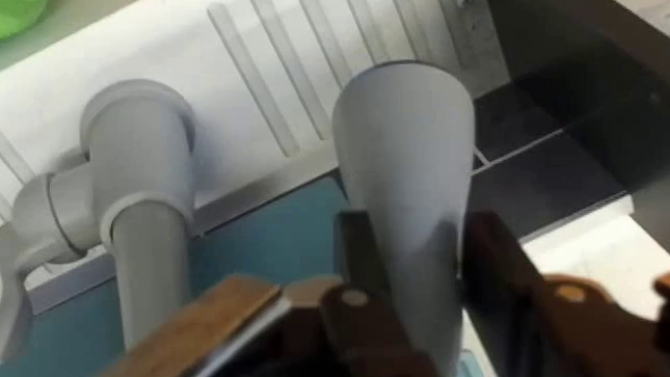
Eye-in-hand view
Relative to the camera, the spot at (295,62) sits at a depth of 33.7 centimeters.
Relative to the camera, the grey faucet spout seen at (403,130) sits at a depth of 17.8 centimeters.
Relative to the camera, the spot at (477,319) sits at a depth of 15.9 centimeters.
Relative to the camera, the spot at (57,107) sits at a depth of 32.4 centimeters.
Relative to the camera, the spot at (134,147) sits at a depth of 29.9 centimeters.
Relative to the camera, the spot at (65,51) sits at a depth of 31.3 centimeters.
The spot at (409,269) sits 16.2 centimeters from the camera.
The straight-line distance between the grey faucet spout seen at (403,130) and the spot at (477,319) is 4.7 centimeters.
